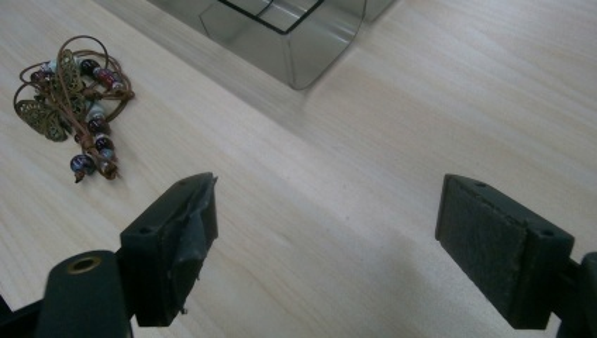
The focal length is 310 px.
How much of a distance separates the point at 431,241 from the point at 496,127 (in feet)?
0.218

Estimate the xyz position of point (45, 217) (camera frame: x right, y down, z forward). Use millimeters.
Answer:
(-120, 23, 145)

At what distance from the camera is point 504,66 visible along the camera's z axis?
0.523 feet

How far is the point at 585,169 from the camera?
0.134 meters

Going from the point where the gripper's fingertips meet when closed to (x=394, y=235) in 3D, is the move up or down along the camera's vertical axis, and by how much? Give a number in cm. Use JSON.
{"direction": "down", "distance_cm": 2.2}

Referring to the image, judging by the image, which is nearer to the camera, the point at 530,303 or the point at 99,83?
the point at 530,303

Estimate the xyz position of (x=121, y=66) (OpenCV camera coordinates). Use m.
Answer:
(-0.105, -0.061, 0.182)

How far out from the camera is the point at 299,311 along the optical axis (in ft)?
0.392

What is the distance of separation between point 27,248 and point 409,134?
0.185 m

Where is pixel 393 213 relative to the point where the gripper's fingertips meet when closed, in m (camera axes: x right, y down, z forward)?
(0.033, 0.013, 0.020)

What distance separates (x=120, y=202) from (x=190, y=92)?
0.068 metres

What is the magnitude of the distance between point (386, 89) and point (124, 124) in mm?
140

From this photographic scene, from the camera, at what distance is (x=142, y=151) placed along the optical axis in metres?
0.156

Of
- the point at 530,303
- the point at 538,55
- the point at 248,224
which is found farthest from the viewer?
the point at 538,55

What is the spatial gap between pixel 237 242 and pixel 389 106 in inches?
3.90

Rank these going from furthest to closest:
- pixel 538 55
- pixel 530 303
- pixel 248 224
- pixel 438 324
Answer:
pixel 538 55 > pixel 248 224 > pixel 438 324 > pixel 530 303

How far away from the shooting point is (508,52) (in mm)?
163

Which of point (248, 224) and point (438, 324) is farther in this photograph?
point (248, 224)

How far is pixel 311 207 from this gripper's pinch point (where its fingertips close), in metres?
0.026

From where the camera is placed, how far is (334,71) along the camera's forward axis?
167mm

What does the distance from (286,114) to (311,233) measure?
0.062 meters

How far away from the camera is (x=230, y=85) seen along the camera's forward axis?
0.554 feet

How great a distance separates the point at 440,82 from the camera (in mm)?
159

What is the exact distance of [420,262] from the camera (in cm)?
12.3

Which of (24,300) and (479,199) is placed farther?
(24,300)

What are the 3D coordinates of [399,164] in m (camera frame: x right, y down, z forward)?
(0.047, -0.002, 0.142)

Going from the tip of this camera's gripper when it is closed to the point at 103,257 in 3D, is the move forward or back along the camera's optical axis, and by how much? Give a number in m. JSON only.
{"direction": "back", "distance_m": 0.051}
